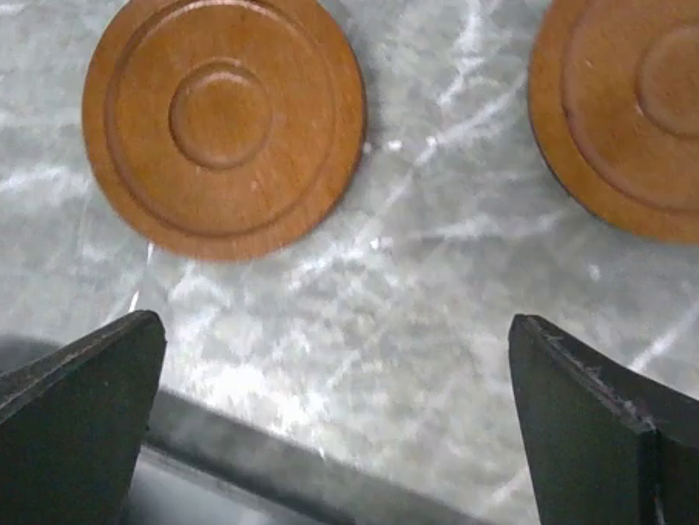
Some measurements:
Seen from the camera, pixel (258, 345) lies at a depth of 10.4 in.
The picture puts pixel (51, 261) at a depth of 10.9 in.
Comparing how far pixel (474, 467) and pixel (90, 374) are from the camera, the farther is pixel (474, 467).
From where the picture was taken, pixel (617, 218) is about 8.8 in away.
